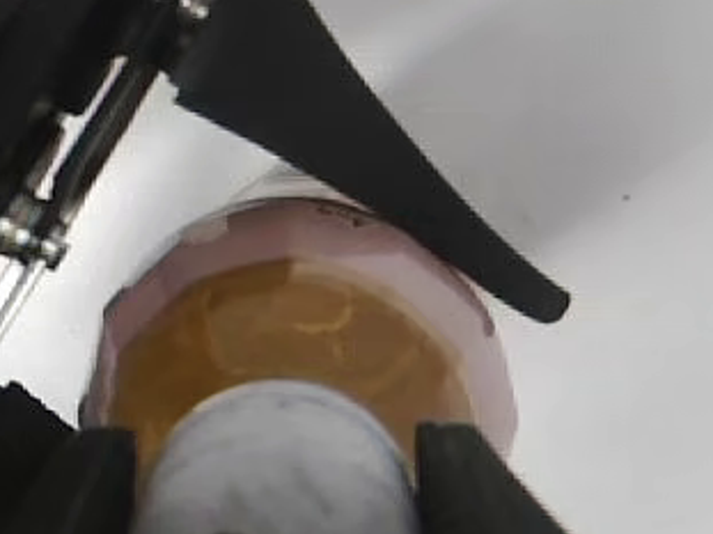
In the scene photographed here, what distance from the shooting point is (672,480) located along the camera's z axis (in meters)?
0.326

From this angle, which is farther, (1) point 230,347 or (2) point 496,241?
(2) point 496,241

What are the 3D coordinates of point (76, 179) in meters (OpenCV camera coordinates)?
(-0.040, -0.013, 0.161)

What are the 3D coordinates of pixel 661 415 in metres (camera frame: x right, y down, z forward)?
(0.086, 0.042, 0.323)

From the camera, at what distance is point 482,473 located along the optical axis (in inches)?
4.12

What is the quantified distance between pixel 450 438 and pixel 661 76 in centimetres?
21.9

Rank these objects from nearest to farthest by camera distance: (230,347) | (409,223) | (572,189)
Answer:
(230,347)
(409,223)
(572,189)

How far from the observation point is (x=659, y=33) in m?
0.307

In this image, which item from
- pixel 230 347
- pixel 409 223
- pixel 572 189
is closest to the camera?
pixel 230 347

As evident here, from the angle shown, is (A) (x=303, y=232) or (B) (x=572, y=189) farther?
(B) (x=572, y=189)

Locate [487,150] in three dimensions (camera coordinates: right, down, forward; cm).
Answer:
(3.6, -3.2, 31.4)

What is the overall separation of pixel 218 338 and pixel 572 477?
0.203 meters

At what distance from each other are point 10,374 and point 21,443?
157 mm

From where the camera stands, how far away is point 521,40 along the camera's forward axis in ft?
1.013

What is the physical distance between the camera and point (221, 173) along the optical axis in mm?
318

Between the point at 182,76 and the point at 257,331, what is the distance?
3.8 centimetres

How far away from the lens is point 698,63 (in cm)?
30.8

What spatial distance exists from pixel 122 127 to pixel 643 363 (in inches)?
7.77

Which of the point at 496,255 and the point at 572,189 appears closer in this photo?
the point at 496,255

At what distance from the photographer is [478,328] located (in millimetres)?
167

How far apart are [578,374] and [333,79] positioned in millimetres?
185

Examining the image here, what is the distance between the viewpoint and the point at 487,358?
16.7 cm

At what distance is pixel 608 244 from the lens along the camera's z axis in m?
0.316
